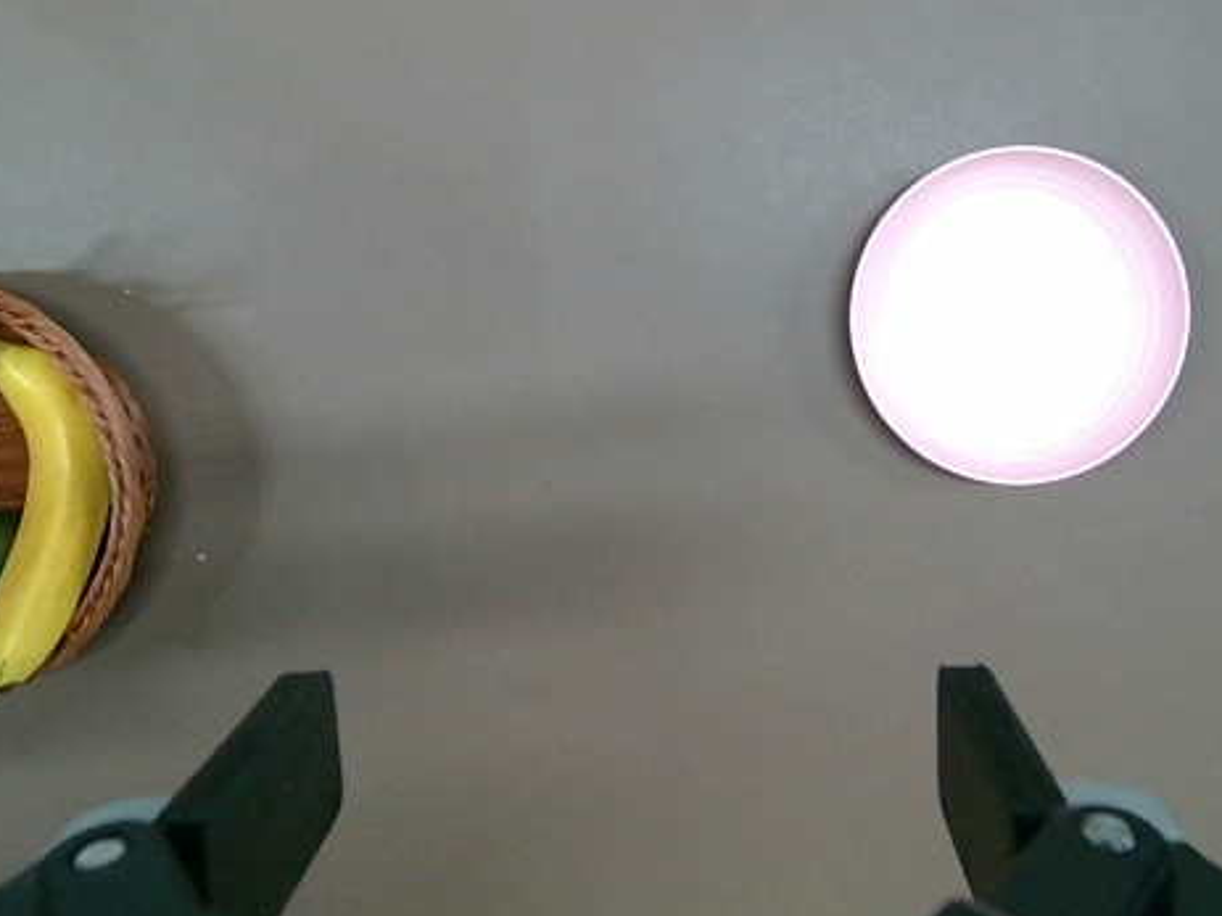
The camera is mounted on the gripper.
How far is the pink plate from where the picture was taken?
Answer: From the lens, the pink plate is about 61.2 centimetres away.
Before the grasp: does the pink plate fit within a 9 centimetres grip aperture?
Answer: no
